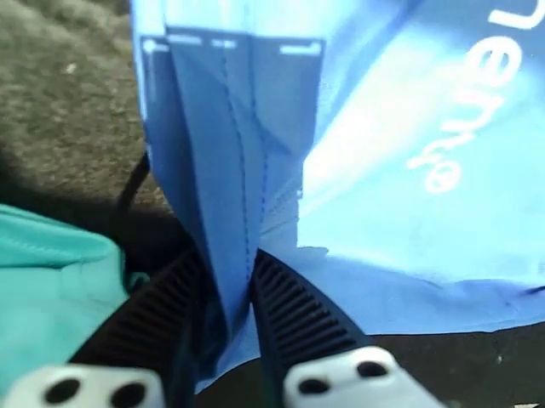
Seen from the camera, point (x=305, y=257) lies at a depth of 14.3 cm.
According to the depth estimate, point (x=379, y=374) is 7.8 cm from the camera.
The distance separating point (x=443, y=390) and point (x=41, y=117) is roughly 23.4 cm.
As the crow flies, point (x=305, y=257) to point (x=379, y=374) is 6.7 cm.
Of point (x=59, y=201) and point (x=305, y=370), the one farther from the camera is point (x=59, y=201).
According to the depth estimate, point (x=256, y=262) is 12.2 cm from the camera.
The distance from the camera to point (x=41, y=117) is 9.8 cm.
